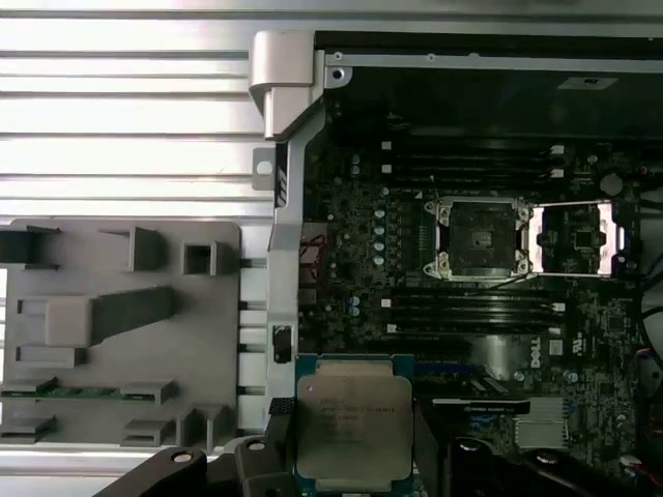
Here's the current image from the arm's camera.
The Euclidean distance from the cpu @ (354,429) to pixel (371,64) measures 180 millimetres.
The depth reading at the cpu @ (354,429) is 150 millimetres.
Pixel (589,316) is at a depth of 363 millimetres.
